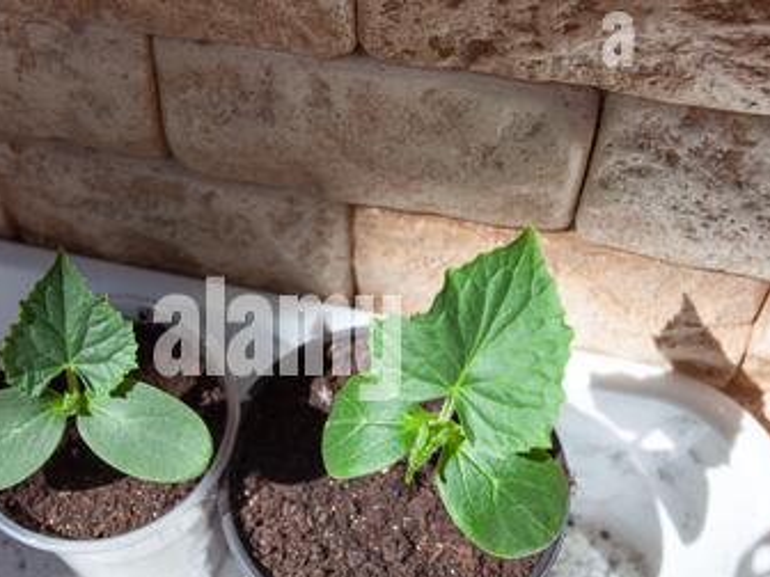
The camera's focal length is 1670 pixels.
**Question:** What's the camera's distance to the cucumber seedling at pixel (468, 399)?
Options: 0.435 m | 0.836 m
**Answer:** 0.435 m

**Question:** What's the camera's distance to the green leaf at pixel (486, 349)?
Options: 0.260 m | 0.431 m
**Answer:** 0.431 m

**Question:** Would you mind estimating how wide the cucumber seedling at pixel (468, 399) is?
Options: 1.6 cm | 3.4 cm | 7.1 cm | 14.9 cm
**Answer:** 7.1 cm

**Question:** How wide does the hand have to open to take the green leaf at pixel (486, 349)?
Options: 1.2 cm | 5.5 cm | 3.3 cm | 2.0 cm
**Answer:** 5.5 cm

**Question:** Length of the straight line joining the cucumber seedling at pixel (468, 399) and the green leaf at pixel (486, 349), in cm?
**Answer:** 1.4 cm

